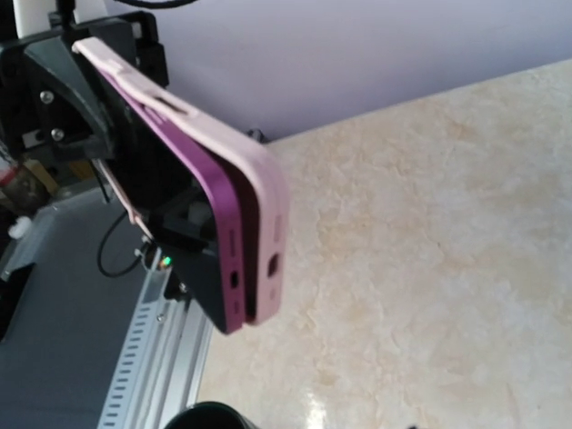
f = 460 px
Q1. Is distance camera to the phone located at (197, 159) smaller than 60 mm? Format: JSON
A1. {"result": false}

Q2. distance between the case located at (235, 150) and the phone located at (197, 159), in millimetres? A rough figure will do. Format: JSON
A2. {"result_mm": 11}

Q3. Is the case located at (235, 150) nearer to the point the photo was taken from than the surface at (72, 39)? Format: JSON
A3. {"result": true}

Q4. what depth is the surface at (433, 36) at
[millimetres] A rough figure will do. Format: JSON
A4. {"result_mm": 600}

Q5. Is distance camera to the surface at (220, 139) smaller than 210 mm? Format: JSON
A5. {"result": true}

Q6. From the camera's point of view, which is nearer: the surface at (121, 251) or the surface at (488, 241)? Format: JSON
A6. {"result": "surface at (488, 241)"}

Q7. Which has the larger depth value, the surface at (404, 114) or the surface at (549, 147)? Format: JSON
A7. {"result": "surface at (404, 114)"}

